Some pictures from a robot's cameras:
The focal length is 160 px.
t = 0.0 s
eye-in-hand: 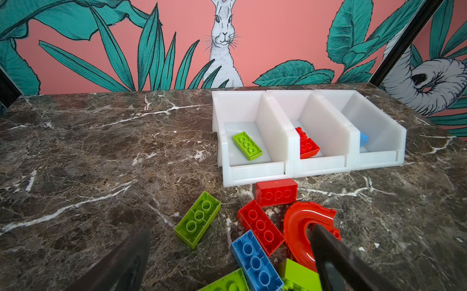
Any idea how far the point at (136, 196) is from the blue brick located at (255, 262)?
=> 19.7 cm.
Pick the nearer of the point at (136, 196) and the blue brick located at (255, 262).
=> The blue brick located at (255, 262).
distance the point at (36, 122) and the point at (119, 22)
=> 27.0 cm.
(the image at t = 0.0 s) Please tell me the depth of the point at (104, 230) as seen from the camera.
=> 22.4 cm.
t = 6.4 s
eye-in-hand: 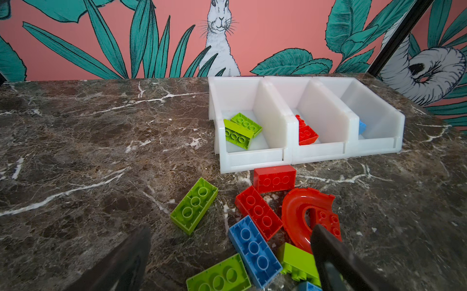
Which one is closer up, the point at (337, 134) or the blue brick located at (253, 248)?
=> The blue brick located at (253, 248).
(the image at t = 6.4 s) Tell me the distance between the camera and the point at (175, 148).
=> 30.4 cm.
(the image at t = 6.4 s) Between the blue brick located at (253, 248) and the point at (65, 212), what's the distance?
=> 24.7 cm.
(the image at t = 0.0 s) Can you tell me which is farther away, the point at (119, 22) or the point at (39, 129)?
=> The point at (119, 22).
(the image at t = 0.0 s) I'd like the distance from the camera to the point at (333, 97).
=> 40.4 cm.
